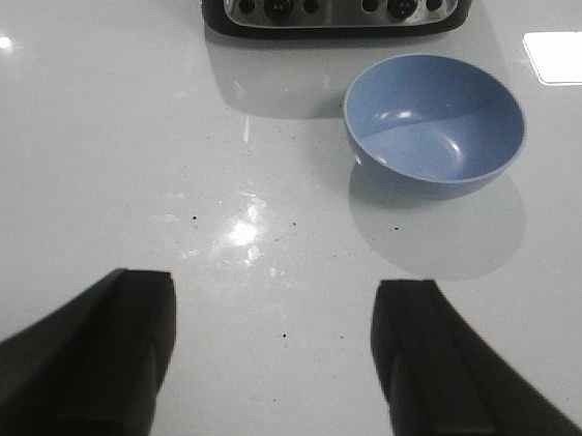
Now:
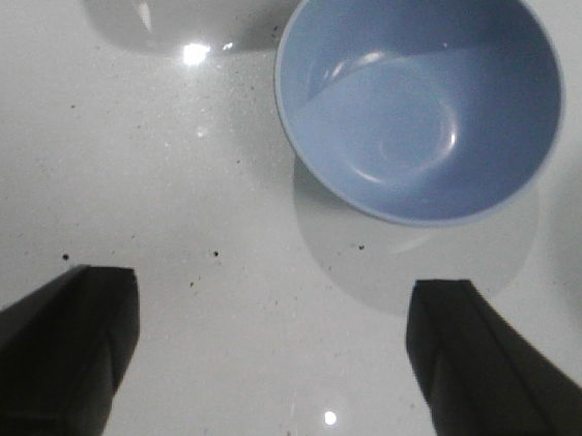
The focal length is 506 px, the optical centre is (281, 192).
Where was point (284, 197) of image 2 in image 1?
[342, 196]
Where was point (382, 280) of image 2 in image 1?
[412, 250]
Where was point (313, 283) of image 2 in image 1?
[361, 248]
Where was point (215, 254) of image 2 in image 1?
[293, 226]
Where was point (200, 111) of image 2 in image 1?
[288, 146]
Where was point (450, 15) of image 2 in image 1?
[453, 92]
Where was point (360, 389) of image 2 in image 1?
hidden
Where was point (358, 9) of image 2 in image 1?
[394, 86]
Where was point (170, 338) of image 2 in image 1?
[259, 274]
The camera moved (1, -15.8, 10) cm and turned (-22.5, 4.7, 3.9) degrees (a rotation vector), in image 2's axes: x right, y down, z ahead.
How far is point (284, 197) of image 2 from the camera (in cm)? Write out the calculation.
Match in image 1: (342, 196)
Lens distortion: small
Corrected for the turn = (342, 196) rotated by (22.5, -4.7, -3.9) degrees = (296, -15)
Shift in y = -15 - 197 = -212 px
Pixels from centre = -15 - 192 = -207 px
Depth = (focal length * move down - pixels from centre * move ahead) / shift = (506 * (-15.8) - (-207) * 10) / (-212) = (-7994.8 - (-2070)) / (-212) = -5924.8 / (-212) = 27.9 cm
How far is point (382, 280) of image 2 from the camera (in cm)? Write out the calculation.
Match in image 1: (412, 250)
Lens distortion: small
Corrected for the turn = (412, 250) rotated by (22.5, -4.7, -3.9) degrees = (369, 40)
Shift in y = 40 - 280 = -240 px
Pixels from centre = 40 - 192 = -152 px
Depth = (focal length * move down - pixels from centre * move ahead) / shift = (506 * (-15.8) - (-152) * 10) / (-240) = (-7994.8 - (-1520)) / (-240) = -6474.8 / (-240) = 27.0 cm
